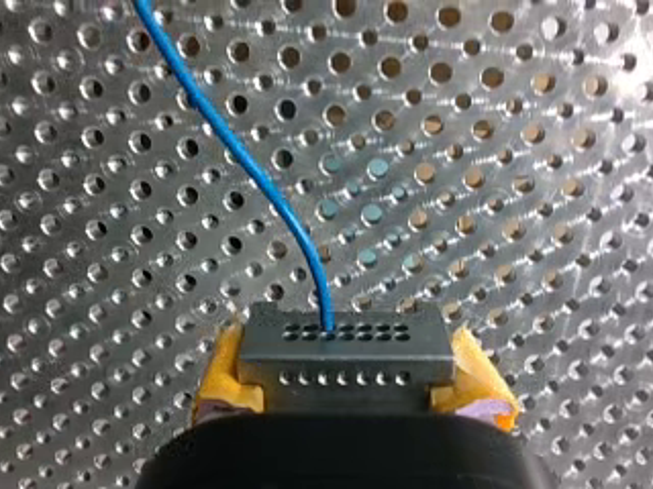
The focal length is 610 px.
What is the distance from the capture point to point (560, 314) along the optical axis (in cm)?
27.0

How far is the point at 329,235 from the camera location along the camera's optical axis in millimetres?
268

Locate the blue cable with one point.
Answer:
[239, 153]

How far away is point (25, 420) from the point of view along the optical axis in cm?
30.9

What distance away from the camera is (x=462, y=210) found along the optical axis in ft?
0.854

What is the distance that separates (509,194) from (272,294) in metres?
0.113

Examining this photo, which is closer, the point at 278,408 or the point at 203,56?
the point at 278,408

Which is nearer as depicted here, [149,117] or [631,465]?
[149,117]

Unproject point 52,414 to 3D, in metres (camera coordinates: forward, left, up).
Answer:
(0.305, 0.135, -0.084)

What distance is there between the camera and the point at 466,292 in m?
0.270

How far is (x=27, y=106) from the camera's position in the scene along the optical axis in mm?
264

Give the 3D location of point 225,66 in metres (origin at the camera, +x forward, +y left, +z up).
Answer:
(0.251, 0.041, 0.072)

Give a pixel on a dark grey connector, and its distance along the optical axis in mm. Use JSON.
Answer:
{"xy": [343, 347], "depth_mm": 128}

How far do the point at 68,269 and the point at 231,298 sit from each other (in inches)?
2.96

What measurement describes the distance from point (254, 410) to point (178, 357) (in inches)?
6.95

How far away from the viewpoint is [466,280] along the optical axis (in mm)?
269

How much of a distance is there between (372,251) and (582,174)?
9.3cm

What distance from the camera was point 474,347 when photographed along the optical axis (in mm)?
136

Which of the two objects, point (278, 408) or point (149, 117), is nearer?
point (278, 408)
